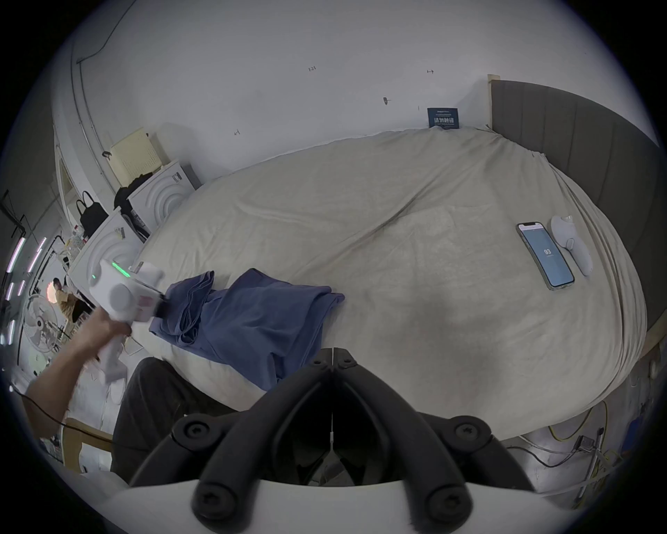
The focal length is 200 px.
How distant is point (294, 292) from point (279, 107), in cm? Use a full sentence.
Between point (279, 107) and point (294, 292), the distance is 123.8cm.
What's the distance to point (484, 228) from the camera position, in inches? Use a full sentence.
From the viewpoint of this photo, point (484, 228) is 11.2in away.
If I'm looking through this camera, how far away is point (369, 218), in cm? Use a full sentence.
In camera coordinates, point (369, 218) has a depth of 38.2cm.
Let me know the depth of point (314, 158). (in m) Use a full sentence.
The camera is separated from point (314, 158) by 0.748m.
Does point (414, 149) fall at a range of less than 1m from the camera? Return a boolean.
true
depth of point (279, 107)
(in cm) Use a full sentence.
Point (279, 107) sits 92.1cm from the camera.
